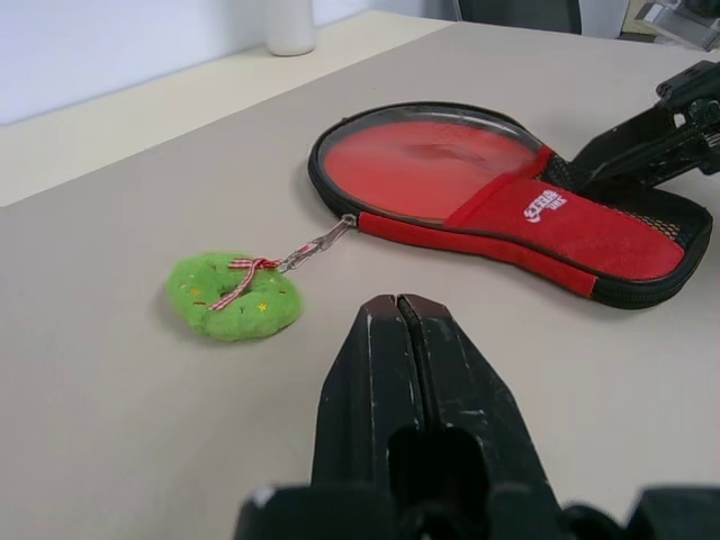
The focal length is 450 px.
further back: pixel <632, 333> or pixel <683, 163>: pixel <683, 163>
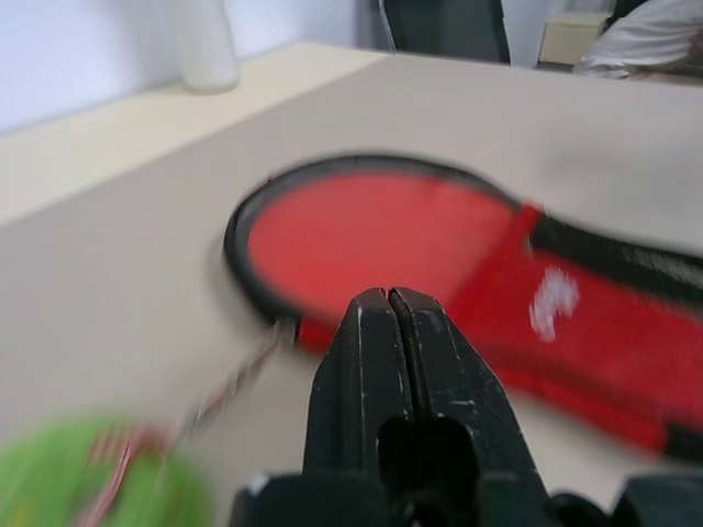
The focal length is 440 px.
further back: pixel <613, 58> or pixel <22, 222>: pixel <613, 58>
